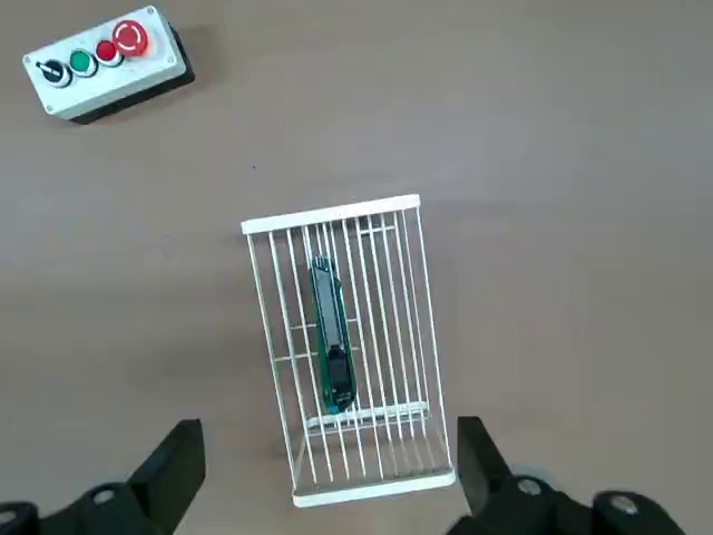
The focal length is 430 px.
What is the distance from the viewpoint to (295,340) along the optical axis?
61.4 cm

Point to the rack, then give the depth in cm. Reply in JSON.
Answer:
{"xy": [279, 333], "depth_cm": 61.4}

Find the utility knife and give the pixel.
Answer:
(330, 333)

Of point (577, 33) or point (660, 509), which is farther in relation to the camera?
point (577, 33)

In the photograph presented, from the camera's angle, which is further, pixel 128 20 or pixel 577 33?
pixel 577 33

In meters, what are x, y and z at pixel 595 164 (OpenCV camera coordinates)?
(0.328, -0.145, 0.592)

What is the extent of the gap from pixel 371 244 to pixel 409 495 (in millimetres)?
386

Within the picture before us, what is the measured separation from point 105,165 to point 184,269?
0.17 m

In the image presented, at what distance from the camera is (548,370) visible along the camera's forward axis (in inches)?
24.78

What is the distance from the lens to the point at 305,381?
623 millimetres

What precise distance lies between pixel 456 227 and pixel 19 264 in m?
0.61

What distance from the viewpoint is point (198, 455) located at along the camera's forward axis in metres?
0.14

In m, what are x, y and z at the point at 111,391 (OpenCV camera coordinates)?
(-0.356, 0.177, 0.619)

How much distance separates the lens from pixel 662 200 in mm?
600

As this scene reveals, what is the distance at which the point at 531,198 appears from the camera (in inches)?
23.50

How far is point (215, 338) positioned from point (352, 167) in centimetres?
30.8

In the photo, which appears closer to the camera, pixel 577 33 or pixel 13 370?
pixel 577 33

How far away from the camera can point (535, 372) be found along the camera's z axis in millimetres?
629

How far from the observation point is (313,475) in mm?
615
